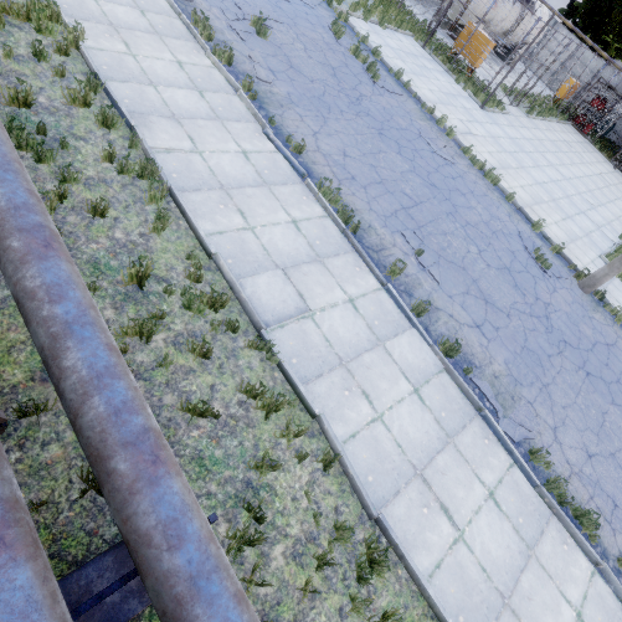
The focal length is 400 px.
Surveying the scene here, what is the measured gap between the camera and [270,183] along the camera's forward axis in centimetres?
834

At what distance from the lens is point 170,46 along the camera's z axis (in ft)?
31.7

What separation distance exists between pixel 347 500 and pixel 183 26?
1172cm

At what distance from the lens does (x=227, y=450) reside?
4955 mm

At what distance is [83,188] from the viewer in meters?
6.29

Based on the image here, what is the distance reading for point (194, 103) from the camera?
8.77 metres

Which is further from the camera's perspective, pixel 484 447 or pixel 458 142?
pixel 458 142

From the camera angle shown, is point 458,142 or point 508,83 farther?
point 508,83

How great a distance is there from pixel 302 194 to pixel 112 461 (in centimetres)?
662

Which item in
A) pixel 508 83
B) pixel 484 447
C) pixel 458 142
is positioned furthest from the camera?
pixel 508 83

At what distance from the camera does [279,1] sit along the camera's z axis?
14.8 meters

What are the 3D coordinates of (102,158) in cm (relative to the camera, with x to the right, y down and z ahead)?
(-330, -245, 667)

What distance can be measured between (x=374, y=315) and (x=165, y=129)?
5.32 meters

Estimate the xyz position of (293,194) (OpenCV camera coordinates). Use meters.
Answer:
(-0.32, -2.47, 8.47)

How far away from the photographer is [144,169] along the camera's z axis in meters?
6.69

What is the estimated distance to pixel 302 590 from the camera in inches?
172

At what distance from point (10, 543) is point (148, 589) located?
0.98 m

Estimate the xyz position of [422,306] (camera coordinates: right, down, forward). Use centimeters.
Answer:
(227, -10, 779)

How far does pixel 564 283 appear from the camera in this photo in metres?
12.0

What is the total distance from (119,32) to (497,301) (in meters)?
10.6

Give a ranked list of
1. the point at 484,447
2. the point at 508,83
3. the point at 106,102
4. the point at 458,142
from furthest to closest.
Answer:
the point at 508,83, the point at 458,142, the point at 106,102, the point at 484,447

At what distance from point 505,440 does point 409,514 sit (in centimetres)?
259

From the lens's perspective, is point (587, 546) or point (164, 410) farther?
point (587, 546)
